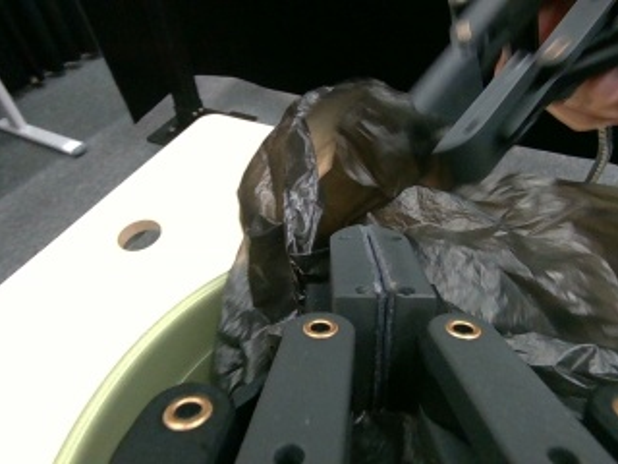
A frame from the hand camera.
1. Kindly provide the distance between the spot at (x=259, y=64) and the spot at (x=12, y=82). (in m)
approx 1.4 m
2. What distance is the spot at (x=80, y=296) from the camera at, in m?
Close to 0.4 m.
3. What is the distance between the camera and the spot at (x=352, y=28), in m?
1.3 m.
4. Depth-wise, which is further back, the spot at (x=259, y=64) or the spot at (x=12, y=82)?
The spot at (x=12, y=82) is the farther one.
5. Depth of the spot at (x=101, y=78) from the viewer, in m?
The spot at (x=101, y=78) sits about 2.2 m away.
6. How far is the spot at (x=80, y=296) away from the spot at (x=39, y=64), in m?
2.3 m or so.
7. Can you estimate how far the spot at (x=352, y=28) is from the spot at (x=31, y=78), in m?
~1.8 m
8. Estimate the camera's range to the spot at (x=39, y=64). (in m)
It's 2.2 m away.
